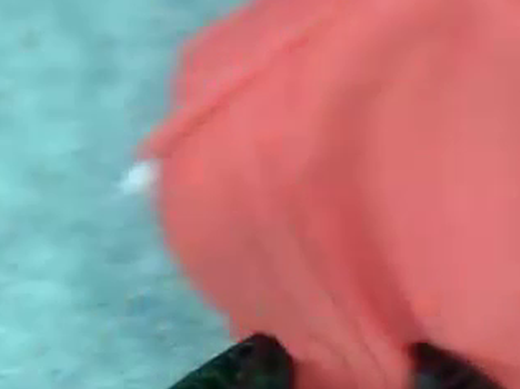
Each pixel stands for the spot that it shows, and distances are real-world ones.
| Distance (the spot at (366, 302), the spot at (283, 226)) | 0.017 metres |
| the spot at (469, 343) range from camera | 0.107 metres |
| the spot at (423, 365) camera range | 0.105 metres |
